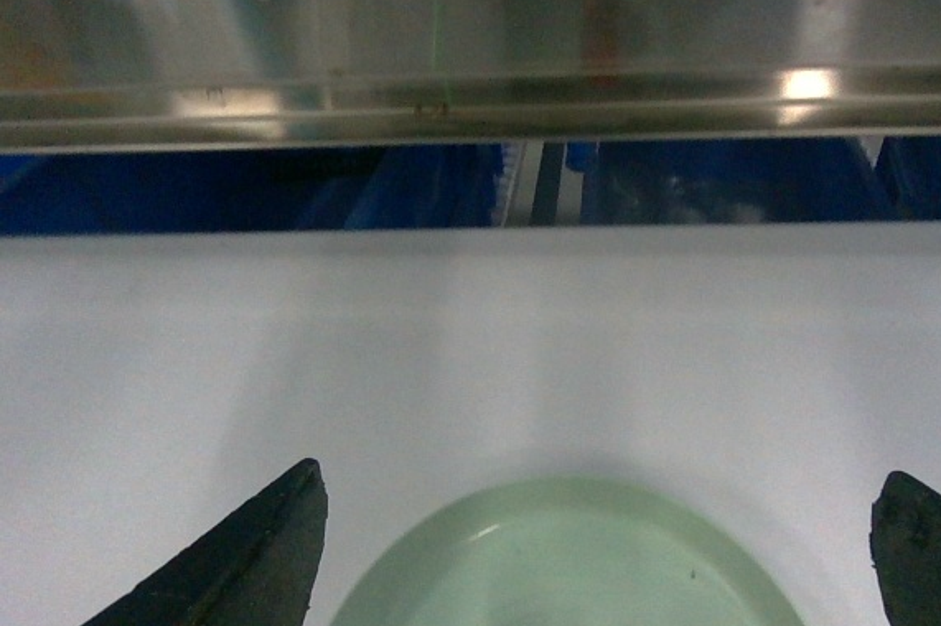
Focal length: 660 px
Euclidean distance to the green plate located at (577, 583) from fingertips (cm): 17
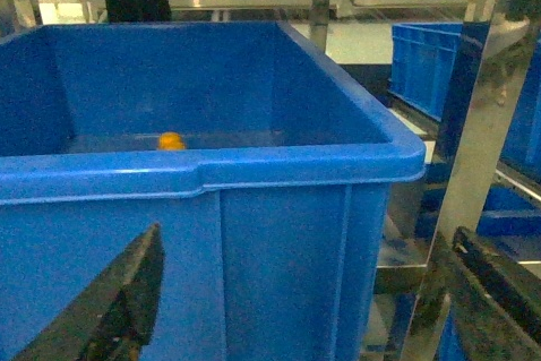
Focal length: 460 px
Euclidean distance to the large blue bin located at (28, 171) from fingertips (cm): 15
